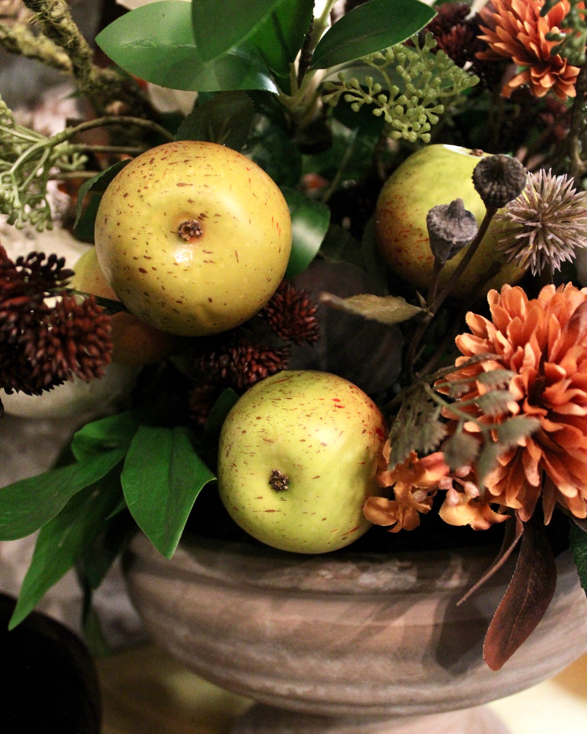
depth of the brown leaf at (522, 596) - 0.357 m
the brown leaf at (522, 596) actual length - 0.058 m
the speckled apple at (193, 237) measured width - 0.073 m
the eucalyptus seed pod at (450, 229) width across - 0.018 m
camera range to the brown stem at (465, 258) - 0.358 m
